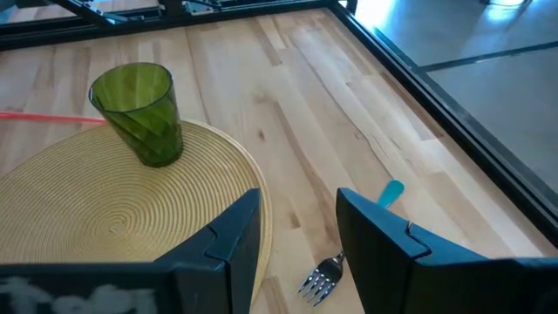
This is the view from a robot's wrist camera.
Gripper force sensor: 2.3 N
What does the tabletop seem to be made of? Light-coloured wood
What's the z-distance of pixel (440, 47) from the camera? 219.5 cm
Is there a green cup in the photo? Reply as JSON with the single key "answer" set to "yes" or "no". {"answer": "yes"}
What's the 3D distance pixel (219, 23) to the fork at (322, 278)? 56.7 cm
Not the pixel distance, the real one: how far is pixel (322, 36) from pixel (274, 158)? 34.7 cm
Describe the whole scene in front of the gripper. A wooden table with a dark frame holds a round, tan woven-looking mat with a green cup on it. A fork with a teal handle lies on the wood to the right, between the dark gripper fingers. A thin red object is partly visible at the left.
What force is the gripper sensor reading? 2.3 N
